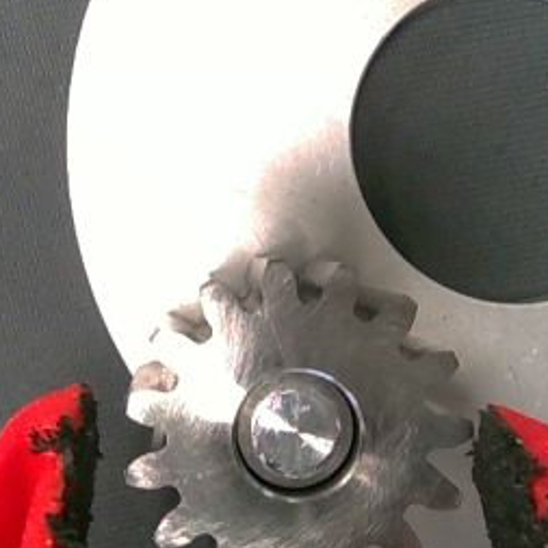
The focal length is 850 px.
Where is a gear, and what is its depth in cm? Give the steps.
Position in the image: (284, 399)
Edges: (167, 326), (415, 532)
Apparent span = √((415 - 167)² + (532 - 326)²) = 322 px
Real span ≈ 3.7 cm
Depth = focal length · real span / apparent span = 850 · 3.7 / 322 = 9.8 cm
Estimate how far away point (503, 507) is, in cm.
8.7
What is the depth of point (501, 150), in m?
0.136
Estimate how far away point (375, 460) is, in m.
0.094
